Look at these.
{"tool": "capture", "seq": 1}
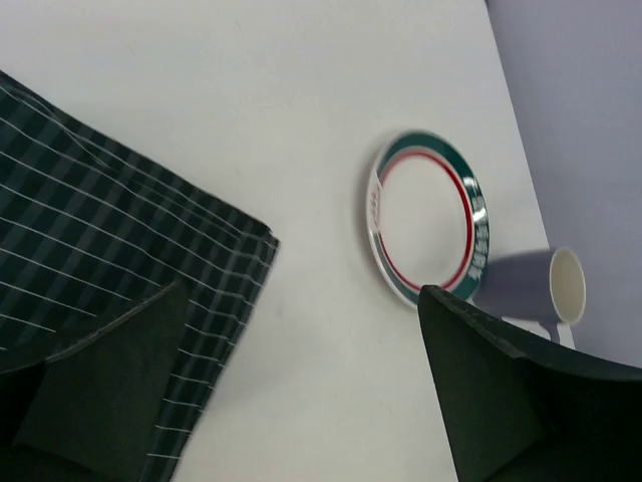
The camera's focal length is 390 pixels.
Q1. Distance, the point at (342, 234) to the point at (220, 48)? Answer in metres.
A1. About 0.190 m

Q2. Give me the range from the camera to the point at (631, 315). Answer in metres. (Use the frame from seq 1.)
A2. About 0.613 m

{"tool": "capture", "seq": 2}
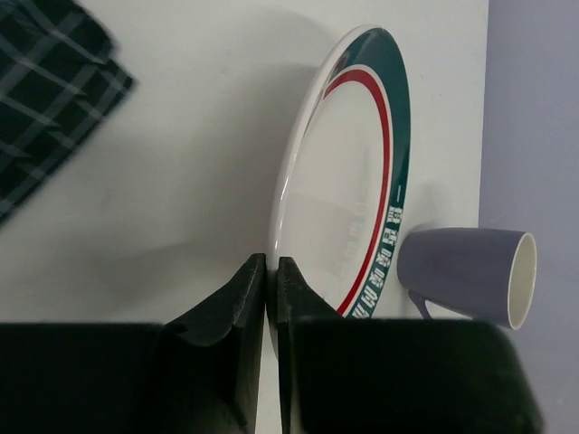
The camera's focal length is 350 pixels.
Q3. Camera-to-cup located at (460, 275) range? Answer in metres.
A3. About 0.296 m

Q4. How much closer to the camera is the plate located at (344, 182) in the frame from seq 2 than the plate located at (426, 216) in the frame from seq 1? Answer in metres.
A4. 0.235 m

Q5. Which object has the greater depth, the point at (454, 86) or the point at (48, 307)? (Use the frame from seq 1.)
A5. The point at (454, 86)

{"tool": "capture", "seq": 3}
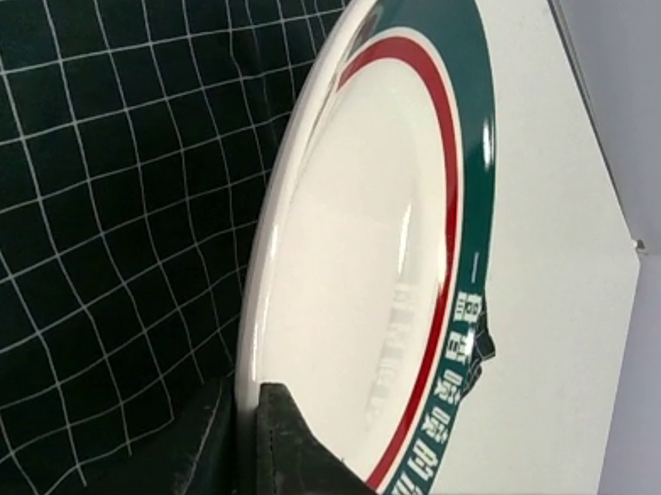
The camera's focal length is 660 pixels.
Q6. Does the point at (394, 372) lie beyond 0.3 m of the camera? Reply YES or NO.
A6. NO

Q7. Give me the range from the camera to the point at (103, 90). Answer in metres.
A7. About 0.189 m

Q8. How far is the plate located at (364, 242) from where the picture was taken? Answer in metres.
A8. About 0.209 m

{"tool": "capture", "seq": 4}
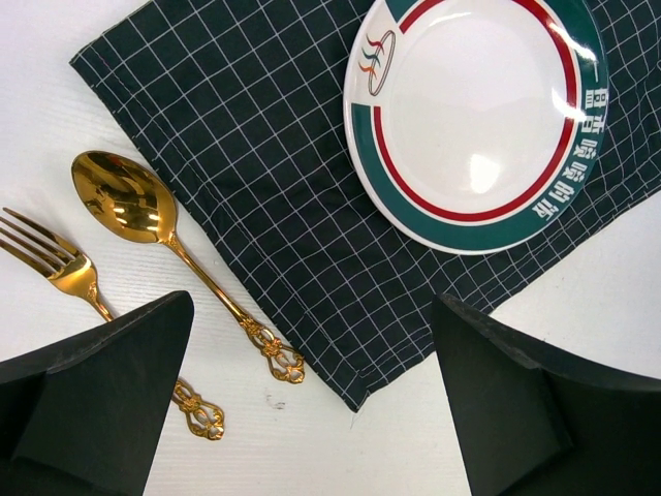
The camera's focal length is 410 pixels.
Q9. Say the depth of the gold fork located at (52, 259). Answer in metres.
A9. About 0.243 m

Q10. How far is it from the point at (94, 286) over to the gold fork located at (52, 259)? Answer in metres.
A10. About 0.029 m

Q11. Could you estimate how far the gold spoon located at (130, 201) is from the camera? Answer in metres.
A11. About 0.228 m

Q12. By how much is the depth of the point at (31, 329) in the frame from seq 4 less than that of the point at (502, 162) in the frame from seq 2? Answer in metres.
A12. 0.269 m

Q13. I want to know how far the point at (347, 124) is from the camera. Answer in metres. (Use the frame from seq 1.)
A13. About 0.390 m

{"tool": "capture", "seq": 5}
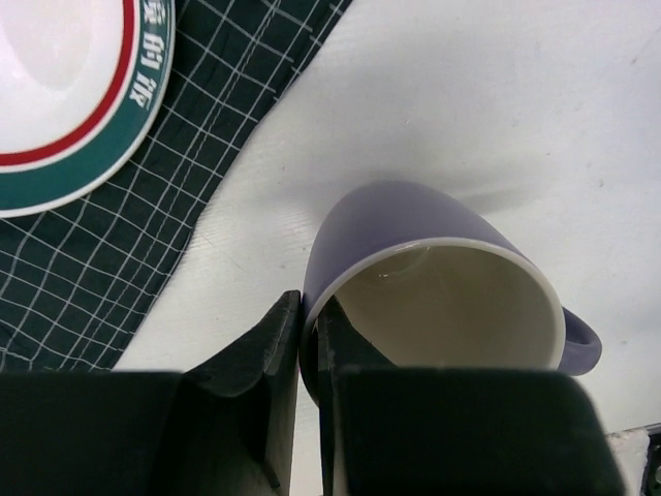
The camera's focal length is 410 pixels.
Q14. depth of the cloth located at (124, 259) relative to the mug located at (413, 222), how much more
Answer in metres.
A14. About 0.102 m

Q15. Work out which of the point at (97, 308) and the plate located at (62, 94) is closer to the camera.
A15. The plate located at (62, 94)

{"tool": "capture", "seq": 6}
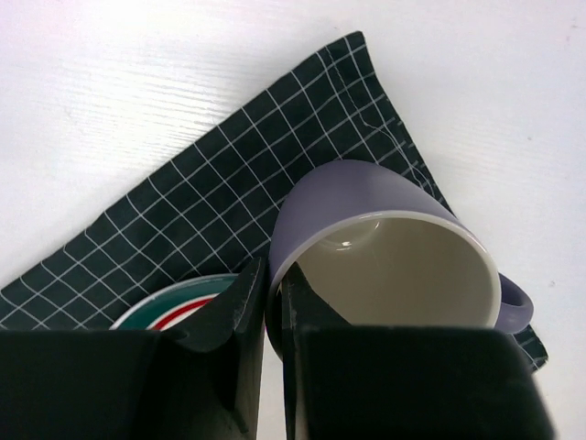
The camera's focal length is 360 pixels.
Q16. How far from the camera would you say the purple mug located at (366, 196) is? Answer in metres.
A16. About 0.124 m

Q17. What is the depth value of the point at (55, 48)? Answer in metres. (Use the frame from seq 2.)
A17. About 0.136 m

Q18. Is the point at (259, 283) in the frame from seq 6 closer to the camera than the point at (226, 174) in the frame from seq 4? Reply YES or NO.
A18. YES

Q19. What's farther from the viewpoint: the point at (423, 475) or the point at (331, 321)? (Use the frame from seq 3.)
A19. The point at (423, 475)

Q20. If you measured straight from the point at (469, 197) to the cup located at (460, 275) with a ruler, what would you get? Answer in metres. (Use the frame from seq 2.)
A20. About 0.196 m

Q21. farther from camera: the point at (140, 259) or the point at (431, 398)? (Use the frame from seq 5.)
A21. The point at (140, 259)

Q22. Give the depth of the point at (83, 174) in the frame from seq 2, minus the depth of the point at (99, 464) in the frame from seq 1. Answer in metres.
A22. 0.059 m

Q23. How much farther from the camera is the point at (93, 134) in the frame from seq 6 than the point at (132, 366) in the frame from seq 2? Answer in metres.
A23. 0.178 m

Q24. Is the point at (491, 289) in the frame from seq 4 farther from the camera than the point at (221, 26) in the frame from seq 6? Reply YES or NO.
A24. YES

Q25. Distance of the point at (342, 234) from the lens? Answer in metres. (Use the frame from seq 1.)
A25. About 0.373 m

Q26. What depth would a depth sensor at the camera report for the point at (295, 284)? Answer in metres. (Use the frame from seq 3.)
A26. About 0.174 m

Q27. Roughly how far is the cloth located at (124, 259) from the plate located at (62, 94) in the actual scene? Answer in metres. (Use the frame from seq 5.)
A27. About 0.089 m

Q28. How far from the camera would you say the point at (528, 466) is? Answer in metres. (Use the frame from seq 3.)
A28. About 0.564 m

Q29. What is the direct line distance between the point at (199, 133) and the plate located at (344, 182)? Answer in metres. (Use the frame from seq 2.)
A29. About 0.087 m

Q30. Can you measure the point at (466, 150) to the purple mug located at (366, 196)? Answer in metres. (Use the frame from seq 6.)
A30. About 0.152 m

